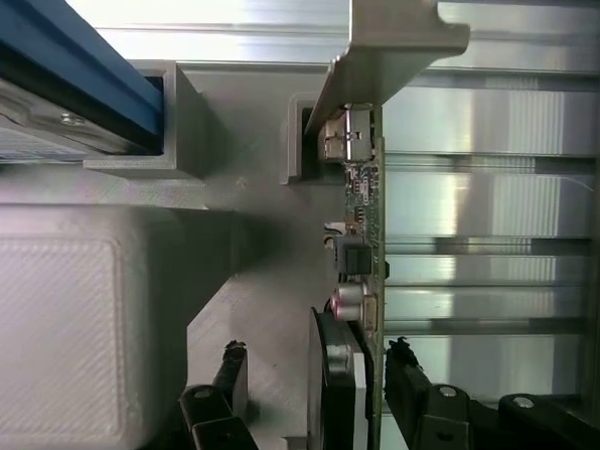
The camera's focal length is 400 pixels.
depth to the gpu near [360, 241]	117 mm
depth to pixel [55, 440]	42 mm
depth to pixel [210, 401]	97 mm
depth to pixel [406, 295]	191 mm
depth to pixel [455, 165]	189 mm
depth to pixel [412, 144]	188 mm
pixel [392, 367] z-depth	135 mm
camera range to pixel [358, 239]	119 mm
